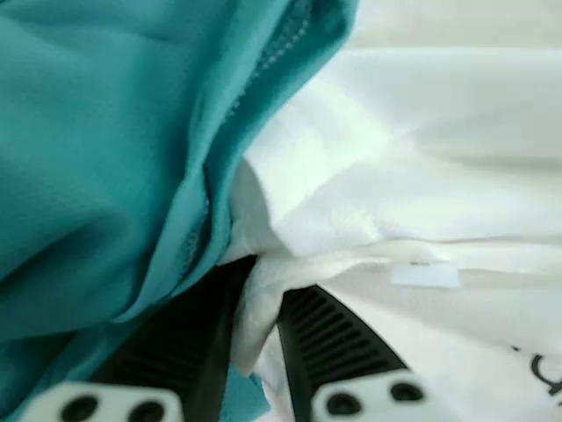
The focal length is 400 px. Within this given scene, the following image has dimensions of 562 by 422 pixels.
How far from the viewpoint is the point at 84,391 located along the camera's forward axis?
0.073 meters

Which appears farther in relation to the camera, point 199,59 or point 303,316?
point 303,316

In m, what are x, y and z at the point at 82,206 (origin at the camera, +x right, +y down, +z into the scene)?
(-0.037, -0.001, 0.074)

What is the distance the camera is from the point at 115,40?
0.081m

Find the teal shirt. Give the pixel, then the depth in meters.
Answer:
(105,133), 0.080 meters

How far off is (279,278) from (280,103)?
0.164 ft

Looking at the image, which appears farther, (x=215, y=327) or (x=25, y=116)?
(x=215, y=327)

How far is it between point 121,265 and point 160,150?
0.084 feet

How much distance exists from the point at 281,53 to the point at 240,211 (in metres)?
0.039

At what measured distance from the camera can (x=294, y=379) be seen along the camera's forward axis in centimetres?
9.2

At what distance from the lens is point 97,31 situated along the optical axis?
0.080m

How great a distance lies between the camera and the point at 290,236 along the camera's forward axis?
10.0cm

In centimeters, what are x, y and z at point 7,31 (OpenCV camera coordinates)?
(-5.2, -3.4, 7.5)

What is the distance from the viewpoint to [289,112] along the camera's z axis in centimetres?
9.4

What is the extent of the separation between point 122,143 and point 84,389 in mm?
47

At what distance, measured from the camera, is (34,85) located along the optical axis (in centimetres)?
7.6

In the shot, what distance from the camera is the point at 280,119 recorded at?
9.4 cm
